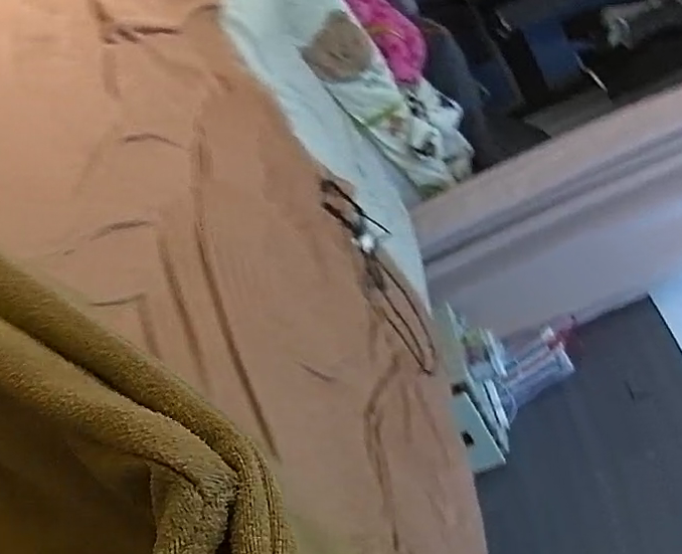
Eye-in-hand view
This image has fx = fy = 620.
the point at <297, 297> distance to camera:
70 cm
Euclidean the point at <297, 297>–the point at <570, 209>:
137 cm
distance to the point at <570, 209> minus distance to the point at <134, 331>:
142 cm
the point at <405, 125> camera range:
181 cm
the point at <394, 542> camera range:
66 cm
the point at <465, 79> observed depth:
192 cm
